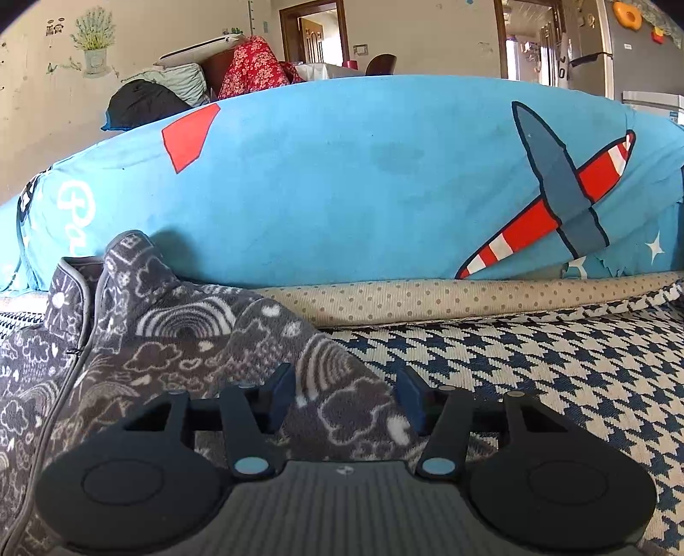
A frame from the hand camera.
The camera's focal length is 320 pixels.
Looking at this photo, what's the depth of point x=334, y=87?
200 millimetres
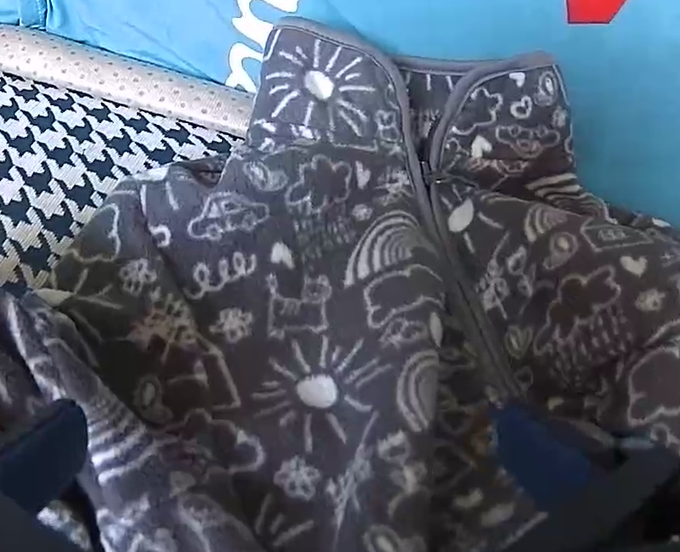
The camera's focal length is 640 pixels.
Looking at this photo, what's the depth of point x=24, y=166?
292 millimetres
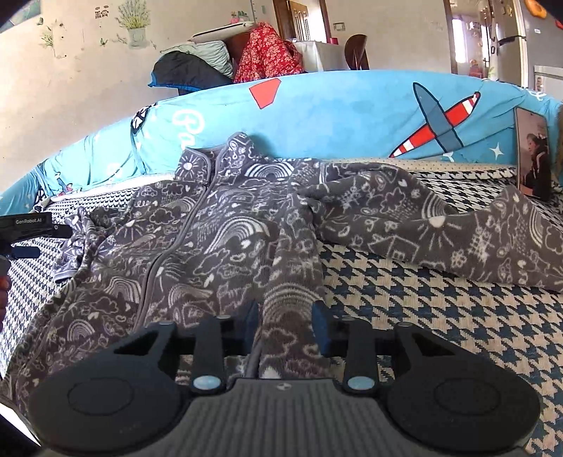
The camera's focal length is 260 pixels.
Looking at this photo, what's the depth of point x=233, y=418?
45 millimetres
